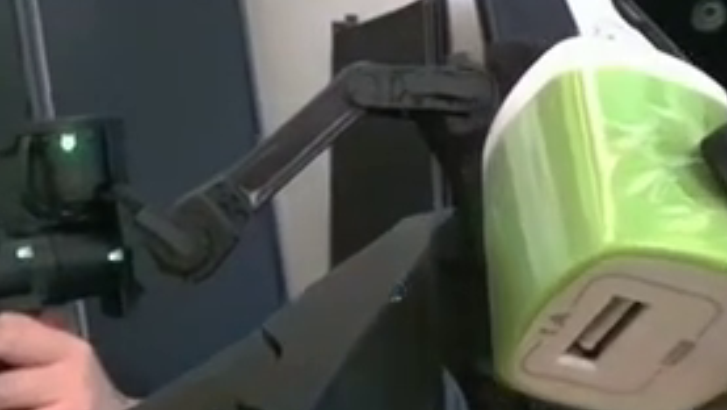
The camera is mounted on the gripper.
depth at the point at 599,177 (inches): 3.8
farther from viewpoint the point at 536,303 vs the point at 337,350: point at 536,303
more distant: the point at 137,61 or the point at 402,303: point at 137,61
sensor-to-point at 106,74 distance (inches): 103.0
the point at 274,53 depth (inches): 121.2
